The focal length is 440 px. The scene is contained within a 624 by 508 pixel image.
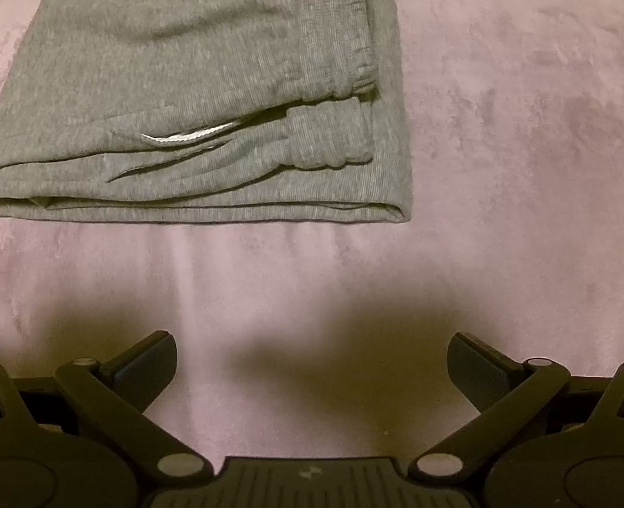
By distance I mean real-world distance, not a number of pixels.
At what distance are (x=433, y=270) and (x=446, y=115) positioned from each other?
0.143 metres

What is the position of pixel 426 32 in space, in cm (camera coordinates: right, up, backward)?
(11.7, 22.4, -40.0)

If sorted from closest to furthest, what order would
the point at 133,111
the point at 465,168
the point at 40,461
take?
1. the point at 40,461
2. the point at 133,111
3. the point at 465,168

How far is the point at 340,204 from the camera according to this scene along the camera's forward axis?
296 mm

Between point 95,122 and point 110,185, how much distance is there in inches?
1.76

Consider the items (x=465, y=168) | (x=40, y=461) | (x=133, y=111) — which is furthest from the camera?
(x=465, y=168)

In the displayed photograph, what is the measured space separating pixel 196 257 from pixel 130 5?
22.2 centimetres

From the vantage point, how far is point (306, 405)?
274 millimetres

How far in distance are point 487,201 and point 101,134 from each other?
0.945ft

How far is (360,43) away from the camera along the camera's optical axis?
269 millimetres

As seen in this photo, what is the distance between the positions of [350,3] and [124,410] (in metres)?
0.299

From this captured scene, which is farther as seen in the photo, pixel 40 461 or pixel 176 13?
pixel 176 13

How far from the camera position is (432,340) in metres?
0.291

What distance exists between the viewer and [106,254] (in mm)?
304

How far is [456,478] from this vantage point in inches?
2.20

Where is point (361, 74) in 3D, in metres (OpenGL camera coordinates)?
(0.032, 0.117, -0.271)

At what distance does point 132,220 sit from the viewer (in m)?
0.307

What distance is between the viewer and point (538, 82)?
0.382 metres

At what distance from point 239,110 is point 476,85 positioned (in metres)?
0.235

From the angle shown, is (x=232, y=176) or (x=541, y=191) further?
(x=541, y=191)

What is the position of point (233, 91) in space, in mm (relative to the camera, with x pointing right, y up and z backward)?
(-50, 102, -264)

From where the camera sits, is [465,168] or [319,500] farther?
[465,168]

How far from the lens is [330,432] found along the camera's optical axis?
268mm
